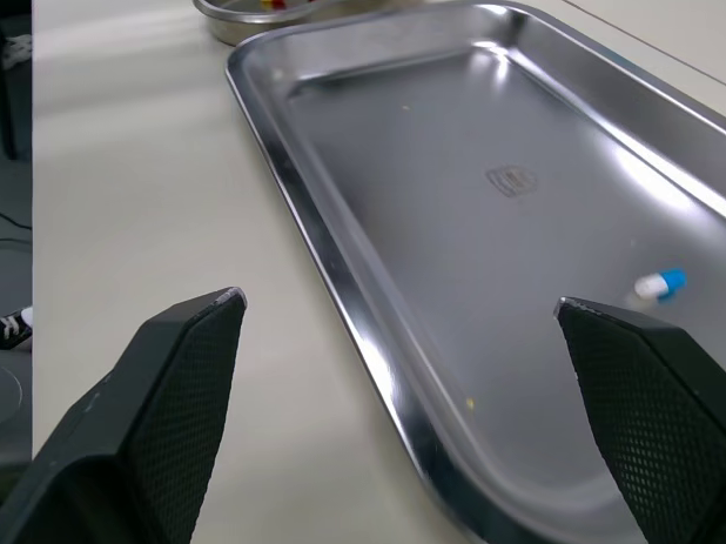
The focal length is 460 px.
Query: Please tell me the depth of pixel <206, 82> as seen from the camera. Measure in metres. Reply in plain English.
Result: The distance from the camera to pixel <206, 82> is 0.280m.
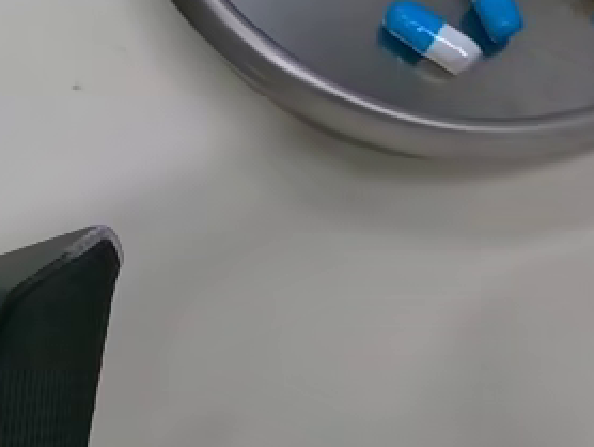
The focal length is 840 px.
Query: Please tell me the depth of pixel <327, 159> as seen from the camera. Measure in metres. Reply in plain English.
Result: The distance from the camera to pixel <327, 159> is 0.149m.
